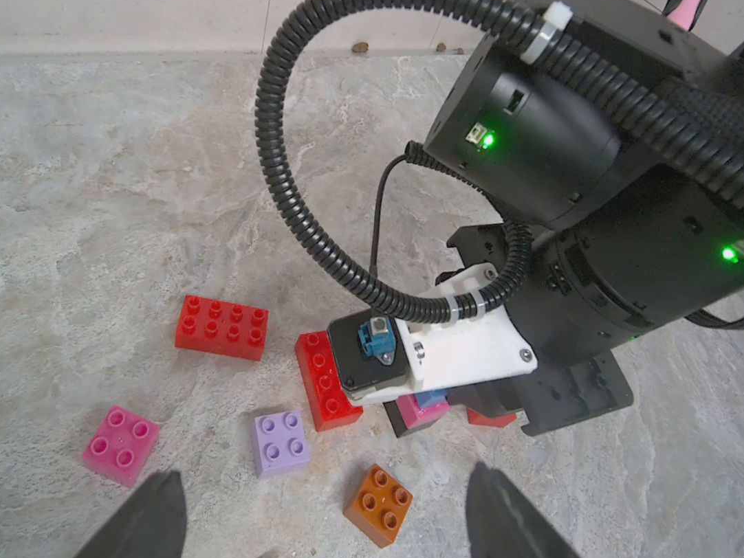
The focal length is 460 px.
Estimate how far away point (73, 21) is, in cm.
48.9
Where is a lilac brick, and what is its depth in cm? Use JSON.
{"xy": [280, 434], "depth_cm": 29.4}
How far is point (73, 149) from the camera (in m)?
0.41
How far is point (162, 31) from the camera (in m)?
0.54
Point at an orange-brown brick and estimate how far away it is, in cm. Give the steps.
Pixel: (381, 503)
Edges: (359, 488), (401, 525)
Apparent size = √((401 − 359)² + (525 − 488)²) = 56 px
Actual size ≈ 3.2 cm
Distance from the camera = focal length × actual size / apparent size = 460 × 3.2 / 56 = 26.3 cm
